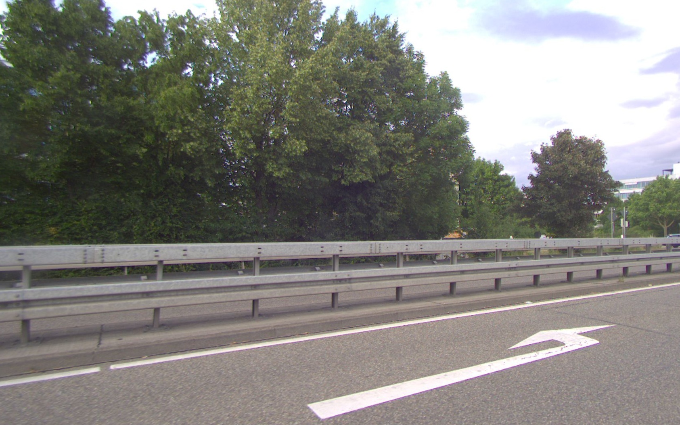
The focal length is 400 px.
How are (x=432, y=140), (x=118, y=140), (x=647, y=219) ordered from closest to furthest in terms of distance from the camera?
(x=118, y=140), (x=432, y=140), (x=647, y=219)

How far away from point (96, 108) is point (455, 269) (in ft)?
45.4

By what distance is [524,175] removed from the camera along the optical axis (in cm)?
3465

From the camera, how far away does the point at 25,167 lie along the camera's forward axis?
13.9m

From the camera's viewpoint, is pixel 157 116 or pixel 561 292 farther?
pixel 157 116

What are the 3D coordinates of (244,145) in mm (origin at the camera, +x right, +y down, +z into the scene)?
(-3724, -2520, 15563)

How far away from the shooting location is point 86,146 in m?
15.3

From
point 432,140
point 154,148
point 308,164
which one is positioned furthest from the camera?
point 432,140

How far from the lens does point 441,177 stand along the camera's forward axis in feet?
70.1

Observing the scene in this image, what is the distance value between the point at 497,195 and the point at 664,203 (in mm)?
31284

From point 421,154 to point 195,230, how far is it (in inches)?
495

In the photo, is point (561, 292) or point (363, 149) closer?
point (561, 292)

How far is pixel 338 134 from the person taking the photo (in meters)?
17.1

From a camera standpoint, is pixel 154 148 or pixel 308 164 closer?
pixel 154 148

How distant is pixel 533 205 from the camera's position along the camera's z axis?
32.5 meters

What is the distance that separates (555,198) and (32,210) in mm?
32521

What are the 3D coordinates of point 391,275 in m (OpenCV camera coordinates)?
(0.86, 1.01, 6.60)

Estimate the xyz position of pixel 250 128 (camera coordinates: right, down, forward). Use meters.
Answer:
(-3.55, -3.18, 15.76)

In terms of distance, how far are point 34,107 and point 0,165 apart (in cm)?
264

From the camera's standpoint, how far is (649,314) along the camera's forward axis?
21.2 ft

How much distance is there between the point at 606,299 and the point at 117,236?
16187 mm

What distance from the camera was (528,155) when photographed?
33300 millimetres

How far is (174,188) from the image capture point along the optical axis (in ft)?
55.6
